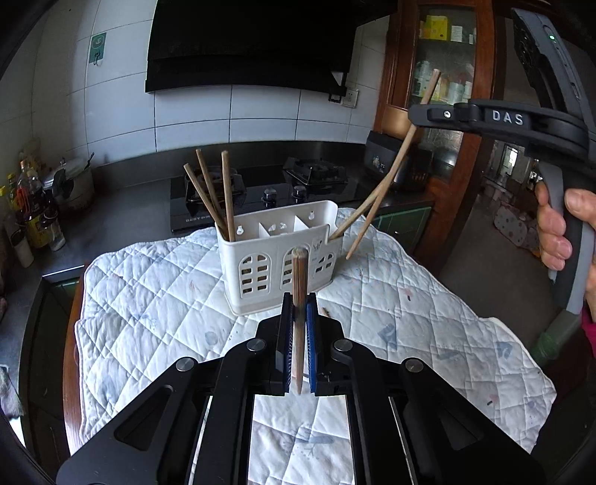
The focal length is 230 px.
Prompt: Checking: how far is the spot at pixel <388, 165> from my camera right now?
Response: 91.6 centimetres.

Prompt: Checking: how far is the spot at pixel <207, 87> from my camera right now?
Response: 72.9 centimetres.

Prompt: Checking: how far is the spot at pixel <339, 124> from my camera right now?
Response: 112.2 centimetres.

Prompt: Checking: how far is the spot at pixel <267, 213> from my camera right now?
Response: 33.3 centimetres.

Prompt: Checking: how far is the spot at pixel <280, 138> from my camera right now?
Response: 102.8 centimetres.

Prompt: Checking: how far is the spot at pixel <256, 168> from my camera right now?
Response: 98.9 centimetres.

